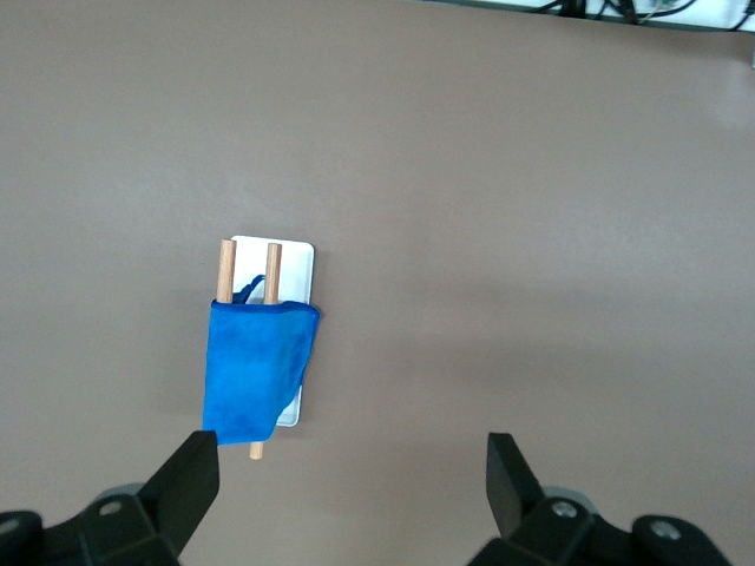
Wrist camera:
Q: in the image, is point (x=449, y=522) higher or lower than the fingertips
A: Lower
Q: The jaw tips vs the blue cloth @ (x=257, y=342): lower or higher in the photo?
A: Lower
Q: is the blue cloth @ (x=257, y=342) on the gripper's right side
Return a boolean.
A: False
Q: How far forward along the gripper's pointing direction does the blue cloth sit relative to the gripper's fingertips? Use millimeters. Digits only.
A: 317
